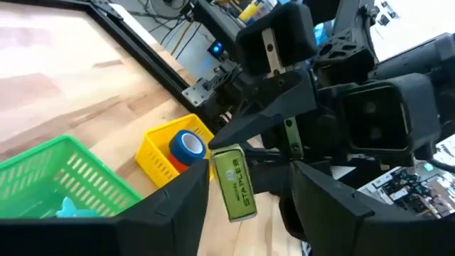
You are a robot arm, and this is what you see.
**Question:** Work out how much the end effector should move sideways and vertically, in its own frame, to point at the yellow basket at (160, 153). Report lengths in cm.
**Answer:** The sideways and vertical offset from the gripper's axis to the yellow basket at (160, 153) is 11.6 centimetres to the left and 9.7 centimetres down.

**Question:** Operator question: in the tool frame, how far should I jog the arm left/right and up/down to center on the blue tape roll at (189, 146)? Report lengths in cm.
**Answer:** The gripper should go 8.0 centimetres to the left and 10.7 centimetres down.

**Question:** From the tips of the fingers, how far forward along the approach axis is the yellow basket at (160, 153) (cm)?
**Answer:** 22.0 centimetres from the fingertips.

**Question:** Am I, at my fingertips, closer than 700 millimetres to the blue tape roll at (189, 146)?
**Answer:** Yes

